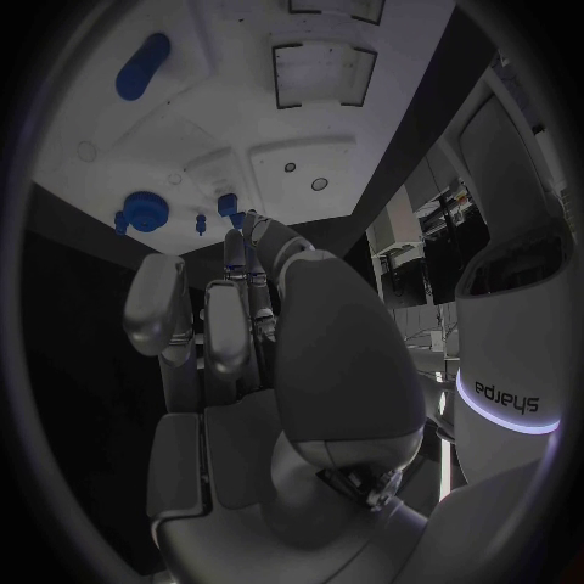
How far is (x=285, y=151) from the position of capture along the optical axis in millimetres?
139

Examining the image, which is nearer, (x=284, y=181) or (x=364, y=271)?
(x=284, y=181)

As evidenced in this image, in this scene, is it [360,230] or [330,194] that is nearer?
[330,194]

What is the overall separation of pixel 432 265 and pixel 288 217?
1135 mm

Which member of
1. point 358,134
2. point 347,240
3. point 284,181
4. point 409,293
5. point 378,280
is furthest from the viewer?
point 378,280

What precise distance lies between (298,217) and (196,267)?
0.911 feet

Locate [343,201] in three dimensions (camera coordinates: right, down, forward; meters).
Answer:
(0.091, -0.119, 0.245)

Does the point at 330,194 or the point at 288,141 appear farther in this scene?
the point at 330,194

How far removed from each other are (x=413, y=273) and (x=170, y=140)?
1.723 metres

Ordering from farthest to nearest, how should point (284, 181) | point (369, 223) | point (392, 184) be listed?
point (369, 223)
point (392, 184)
point (284, 181)

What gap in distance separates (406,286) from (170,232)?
5.658ft

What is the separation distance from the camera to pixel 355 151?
15.2cm

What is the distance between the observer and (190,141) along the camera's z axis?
0.349 feet

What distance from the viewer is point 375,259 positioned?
4.743ft

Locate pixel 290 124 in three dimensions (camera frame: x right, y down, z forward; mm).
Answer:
(2, -120, 118)

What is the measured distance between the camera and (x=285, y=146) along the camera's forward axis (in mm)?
136

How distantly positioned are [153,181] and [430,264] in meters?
1.336

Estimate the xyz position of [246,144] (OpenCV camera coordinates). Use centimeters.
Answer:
(-4.0, -11.1, 12.7)

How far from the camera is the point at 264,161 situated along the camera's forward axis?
14.7 centimetres

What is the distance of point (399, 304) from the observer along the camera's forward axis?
1395mm

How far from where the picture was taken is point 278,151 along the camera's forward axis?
13.8 cm

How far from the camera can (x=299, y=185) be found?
192 millimetres
